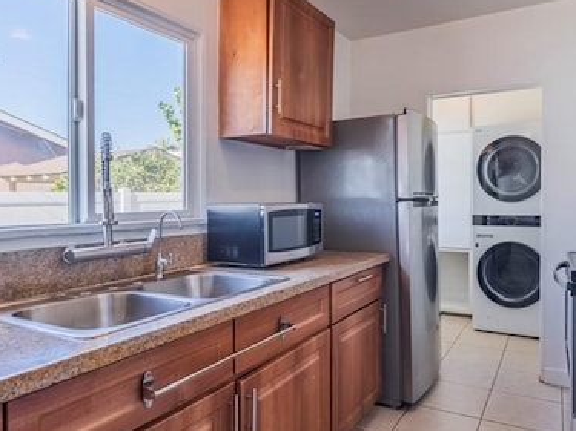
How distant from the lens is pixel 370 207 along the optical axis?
245 centimetres

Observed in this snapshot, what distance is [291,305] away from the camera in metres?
1.60

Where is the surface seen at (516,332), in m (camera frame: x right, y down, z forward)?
(1.97, 1.00, 3.51)

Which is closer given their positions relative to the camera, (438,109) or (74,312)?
(74,312)

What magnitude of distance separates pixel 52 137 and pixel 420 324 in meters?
1.98

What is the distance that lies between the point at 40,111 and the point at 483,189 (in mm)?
3273

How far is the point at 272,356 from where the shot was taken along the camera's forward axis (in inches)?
59.3

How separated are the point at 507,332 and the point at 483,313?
9.7 inches

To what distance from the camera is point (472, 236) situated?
373 cm

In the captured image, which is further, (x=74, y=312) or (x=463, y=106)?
(x=463, y=106)

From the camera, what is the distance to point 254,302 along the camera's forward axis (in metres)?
1.38

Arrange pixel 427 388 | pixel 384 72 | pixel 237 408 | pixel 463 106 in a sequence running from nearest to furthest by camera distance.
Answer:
pixel 237 408 → pixel 427 388 → pixel 384 72 → pixel 463 106

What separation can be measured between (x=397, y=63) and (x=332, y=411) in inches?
102

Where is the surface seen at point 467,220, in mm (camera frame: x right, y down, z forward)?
(1736, 43, 3969)

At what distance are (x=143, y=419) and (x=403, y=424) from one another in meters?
1.63

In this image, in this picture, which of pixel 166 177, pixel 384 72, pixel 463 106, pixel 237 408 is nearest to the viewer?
pixel 237 408

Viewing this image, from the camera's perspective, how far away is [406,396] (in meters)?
2.37

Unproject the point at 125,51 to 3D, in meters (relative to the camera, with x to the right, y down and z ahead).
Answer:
(-0.67, -0.70, 1.92)

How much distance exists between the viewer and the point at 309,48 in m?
2.33

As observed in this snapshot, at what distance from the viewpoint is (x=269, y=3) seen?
2.05 metres

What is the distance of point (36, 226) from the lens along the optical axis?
5.19ft

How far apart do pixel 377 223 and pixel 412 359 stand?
0.79 meters

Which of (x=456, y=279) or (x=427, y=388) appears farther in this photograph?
(x=456, y=279)
